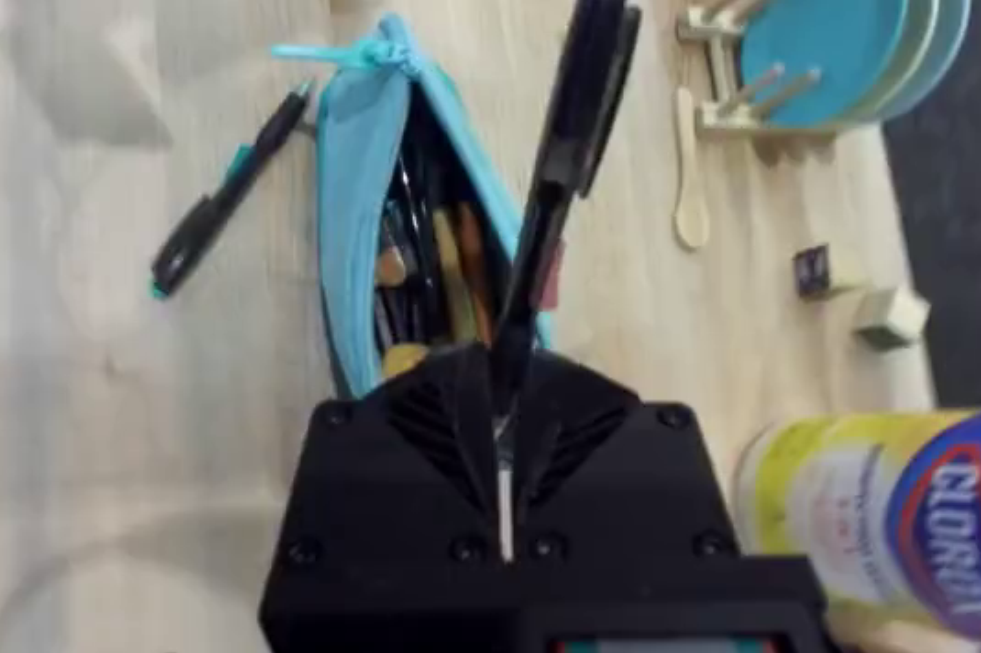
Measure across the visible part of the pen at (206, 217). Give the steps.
Physical size ≈ 13.7 cm
Endpoints: (154, 290), (303, 83)
Apparent size = √((303 - 154)² + (290 - 83)²) = 255 px
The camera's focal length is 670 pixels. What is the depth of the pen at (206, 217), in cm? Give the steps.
Distance from the camera = focal length × physical size / apparent size = 670 × 13.7 / 255 = 36.0 cm
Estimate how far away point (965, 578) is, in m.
0.280
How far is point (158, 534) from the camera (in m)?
0.314
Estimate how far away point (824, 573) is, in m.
0.360
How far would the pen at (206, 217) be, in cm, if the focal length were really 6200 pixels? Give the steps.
Distance from the camera = focal length × physical size / apparent size = 6200 × 13.7 / 255 = 333.1 cm
